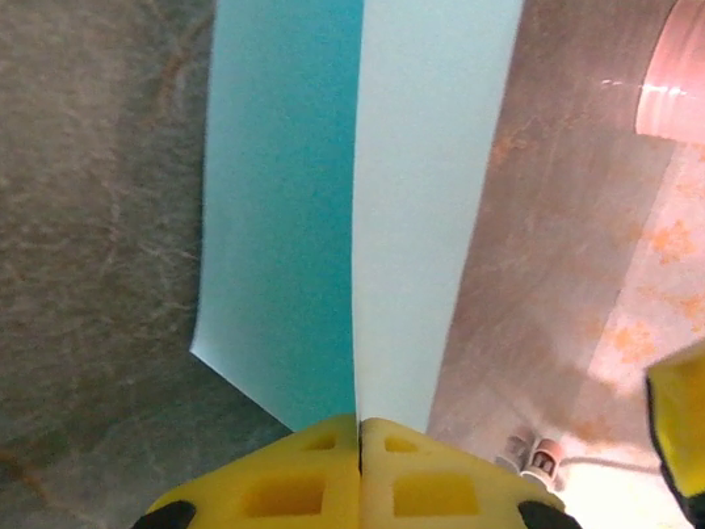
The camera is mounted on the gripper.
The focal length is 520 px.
Hey, which is nearer the camera, the spot at <492, 76> or the spot at <160, 412>?
The spot at <160, 412>.
What's the camera depth reading for the spot at <17, 504>, in cm?
7.4 centimetres.
Measure how much further back the spot at <369, 229> is relative to the spot at <202, 20>. I need it in cm.
4.7 centimetres.
In this image, is the spot at <570, 297> over 91 centimetres away from the camera?
Nope.
What distance is the spot at <206, 357> from the camera at, in cm?
9.3 centimetres.
